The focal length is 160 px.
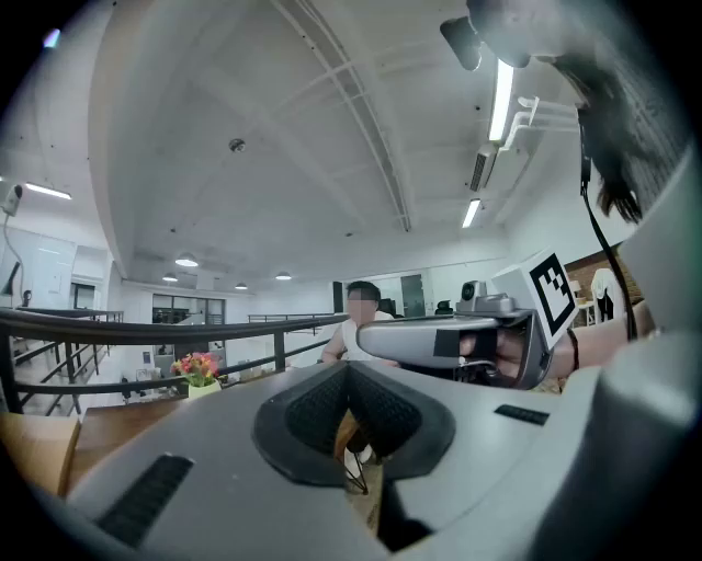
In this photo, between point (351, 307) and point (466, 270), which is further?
point (466, 270)

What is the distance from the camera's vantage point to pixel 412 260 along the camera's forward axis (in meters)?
4.757

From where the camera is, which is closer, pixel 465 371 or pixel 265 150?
pixel 465 371

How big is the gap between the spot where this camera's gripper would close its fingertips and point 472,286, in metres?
0.126

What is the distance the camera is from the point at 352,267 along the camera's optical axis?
5.330 metres

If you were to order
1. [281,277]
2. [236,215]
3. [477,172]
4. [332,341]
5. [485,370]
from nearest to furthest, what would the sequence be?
1. [485,370]
2. [332,341]
3. [477,172]
4. [236,215]
5. [281,277]

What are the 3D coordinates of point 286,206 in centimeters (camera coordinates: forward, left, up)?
(337.2, 135.1, 164.8)

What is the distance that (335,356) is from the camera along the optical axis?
111.2 centimetres

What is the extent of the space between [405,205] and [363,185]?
110.6cm

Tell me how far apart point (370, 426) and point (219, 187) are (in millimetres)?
3916

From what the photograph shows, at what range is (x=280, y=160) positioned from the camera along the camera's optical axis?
2.257 m

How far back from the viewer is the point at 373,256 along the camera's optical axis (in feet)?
16.853

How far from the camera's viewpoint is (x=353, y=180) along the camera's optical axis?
9.416 ft

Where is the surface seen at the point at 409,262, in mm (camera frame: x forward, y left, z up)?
(4786, -1856, 551)

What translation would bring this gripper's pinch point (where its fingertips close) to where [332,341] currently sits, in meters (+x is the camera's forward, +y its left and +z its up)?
(1.046, 0.116, -0.387)

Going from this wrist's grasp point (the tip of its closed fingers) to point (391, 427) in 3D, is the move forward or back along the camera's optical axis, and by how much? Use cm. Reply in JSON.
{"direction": "back", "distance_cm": 4.8}

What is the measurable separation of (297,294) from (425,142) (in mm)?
5794

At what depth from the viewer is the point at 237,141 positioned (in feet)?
4.210

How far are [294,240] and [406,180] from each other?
11.142 ft

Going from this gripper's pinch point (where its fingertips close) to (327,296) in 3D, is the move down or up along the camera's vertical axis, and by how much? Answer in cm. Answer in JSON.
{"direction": "down", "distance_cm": 52.0}

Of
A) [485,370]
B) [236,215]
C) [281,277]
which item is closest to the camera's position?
[485,370]

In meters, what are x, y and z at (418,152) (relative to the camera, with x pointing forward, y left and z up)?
(2.208, -1.162, 2.113)

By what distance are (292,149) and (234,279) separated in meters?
5.590

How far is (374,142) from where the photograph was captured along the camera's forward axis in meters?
2.023

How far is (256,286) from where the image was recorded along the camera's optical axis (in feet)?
20.263

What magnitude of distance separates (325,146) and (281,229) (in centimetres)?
256.5

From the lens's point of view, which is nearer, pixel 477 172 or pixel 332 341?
pixel 332 341
